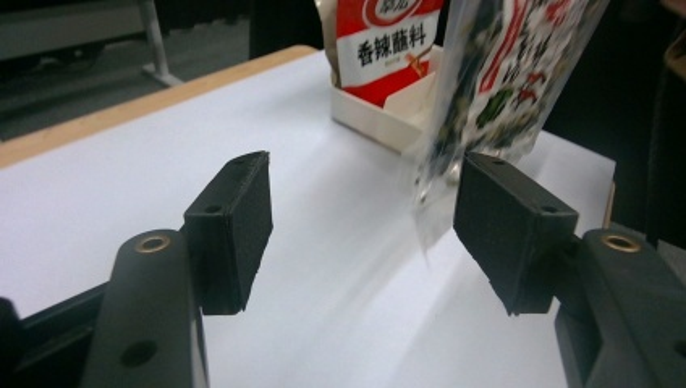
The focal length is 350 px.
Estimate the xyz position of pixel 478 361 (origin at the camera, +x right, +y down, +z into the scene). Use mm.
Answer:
(101, 125, 261)

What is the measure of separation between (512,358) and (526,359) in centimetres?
1.2

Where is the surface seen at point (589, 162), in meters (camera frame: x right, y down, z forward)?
(0.349, -0.045, 0.493)

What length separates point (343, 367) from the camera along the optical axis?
0.244 metres

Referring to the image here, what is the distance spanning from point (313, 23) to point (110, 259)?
51.33 inches

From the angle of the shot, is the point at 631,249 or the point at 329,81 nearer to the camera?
the point at 631,249

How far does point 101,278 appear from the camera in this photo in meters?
0.267

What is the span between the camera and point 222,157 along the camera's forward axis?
15.49 inches

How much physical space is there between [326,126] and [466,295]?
274 millimetres

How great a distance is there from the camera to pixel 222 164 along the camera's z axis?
385 mm

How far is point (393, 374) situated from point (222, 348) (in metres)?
0.121

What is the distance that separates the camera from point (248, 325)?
0.256m

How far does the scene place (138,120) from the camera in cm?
42.1

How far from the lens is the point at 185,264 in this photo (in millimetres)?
67

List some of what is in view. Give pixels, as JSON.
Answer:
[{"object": "bag", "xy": [500, 73]}]

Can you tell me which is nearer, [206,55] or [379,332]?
[379,332]

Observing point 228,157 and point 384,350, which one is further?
point 228,157

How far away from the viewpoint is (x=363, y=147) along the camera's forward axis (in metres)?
0.443
